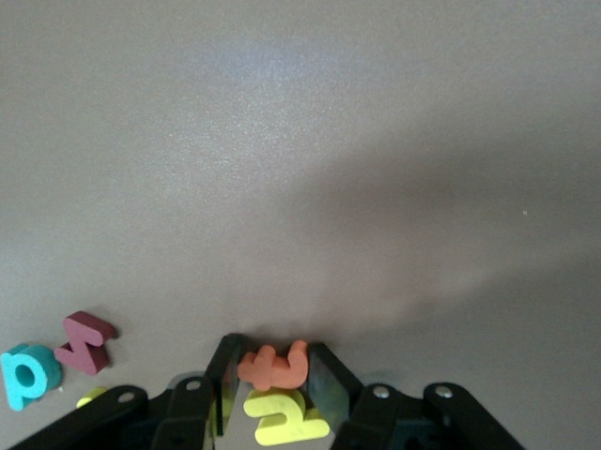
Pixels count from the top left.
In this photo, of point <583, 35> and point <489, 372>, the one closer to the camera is point <583, 35>.
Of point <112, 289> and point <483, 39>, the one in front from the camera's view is point <483, 39>.
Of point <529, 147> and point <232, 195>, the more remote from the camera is point <232, 195>.
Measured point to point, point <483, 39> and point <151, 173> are 5.2 inches apart.
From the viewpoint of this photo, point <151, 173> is 5.9 inches away.
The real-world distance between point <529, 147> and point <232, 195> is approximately 4.2 inches.
